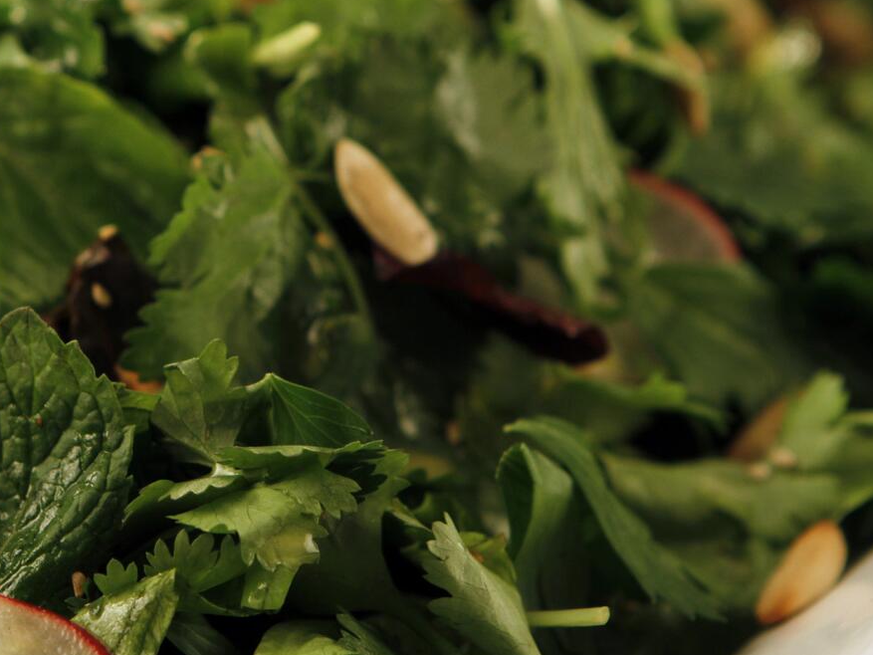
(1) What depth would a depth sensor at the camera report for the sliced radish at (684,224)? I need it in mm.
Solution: I'd estimate 226 mm.
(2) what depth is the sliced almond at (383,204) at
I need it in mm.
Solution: Close to 194 mm.
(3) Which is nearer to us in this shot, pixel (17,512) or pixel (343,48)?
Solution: Pixel (17,512), it seems.
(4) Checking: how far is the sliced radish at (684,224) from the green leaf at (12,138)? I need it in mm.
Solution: 76 mm or so.
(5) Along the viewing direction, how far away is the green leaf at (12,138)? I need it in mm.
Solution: The green leaf at (12,138) sits about 196 mm away.
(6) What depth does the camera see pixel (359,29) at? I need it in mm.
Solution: It's about 202 mm away.
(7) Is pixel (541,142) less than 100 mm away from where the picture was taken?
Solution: no
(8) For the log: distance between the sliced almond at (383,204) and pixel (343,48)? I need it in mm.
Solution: About 17 mm apart.
